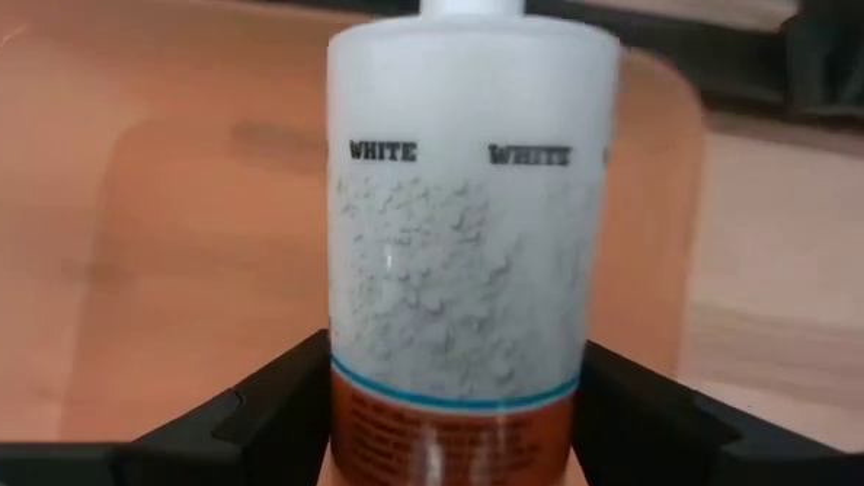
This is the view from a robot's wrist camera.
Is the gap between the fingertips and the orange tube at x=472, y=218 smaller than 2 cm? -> no
